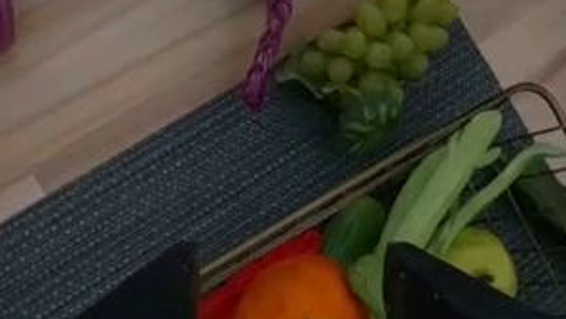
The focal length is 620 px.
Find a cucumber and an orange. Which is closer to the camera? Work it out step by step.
Cucumber: at (356, 226), depth ~ 40.3 cm
Orange: at (297, 295), depth ~ 32.9 cm
Comparison: 32.9 < 40.3
Closer: orange
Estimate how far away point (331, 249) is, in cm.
39.4
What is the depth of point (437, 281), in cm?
8.8
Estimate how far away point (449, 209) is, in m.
0.380
